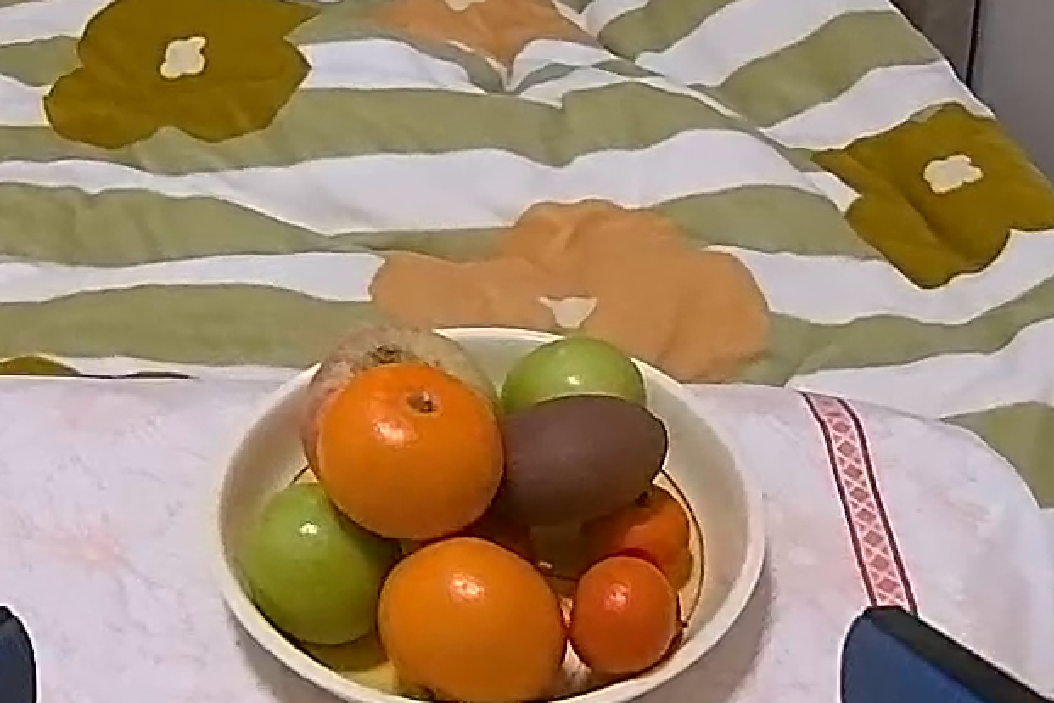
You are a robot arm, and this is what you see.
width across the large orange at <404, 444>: 6 centimetres
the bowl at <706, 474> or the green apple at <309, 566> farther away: the bowl
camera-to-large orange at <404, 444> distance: 39 centimetres
